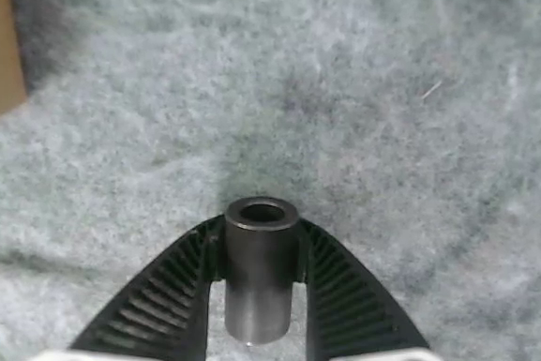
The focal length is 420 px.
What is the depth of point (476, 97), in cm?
10.8
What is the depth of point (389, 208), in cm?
12.0
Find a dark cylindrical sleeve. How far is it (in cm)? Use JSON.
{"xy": [261, 278], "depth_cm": 10.7}
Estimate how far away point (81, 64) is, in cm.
10.8
